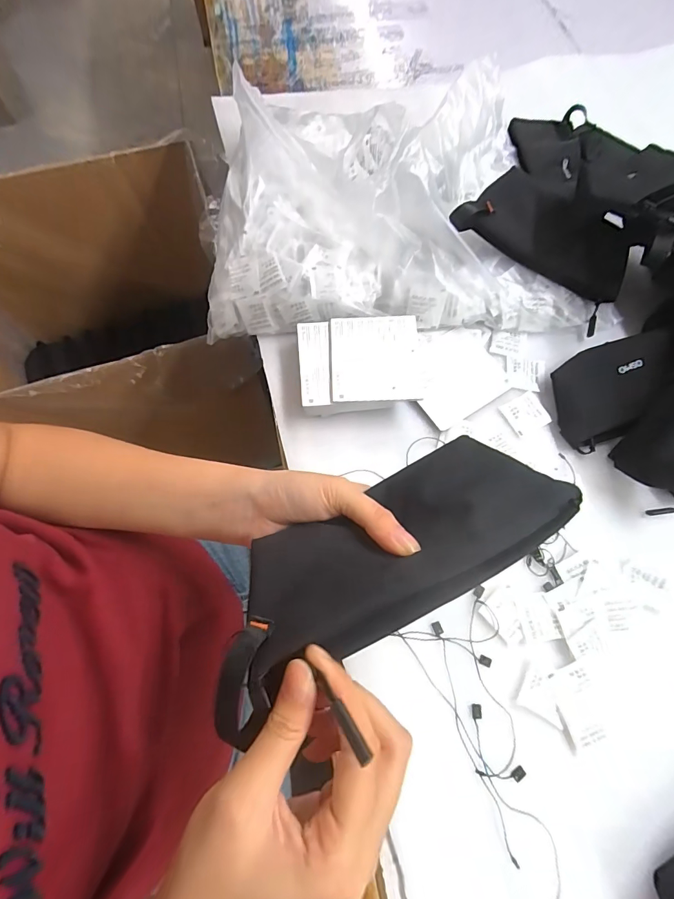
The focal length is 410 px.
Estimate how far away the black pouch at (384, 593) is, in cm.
22.7
